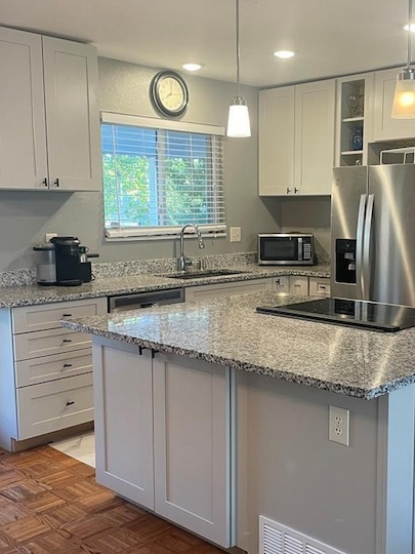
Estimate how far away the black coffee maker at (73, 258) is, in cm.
392.4
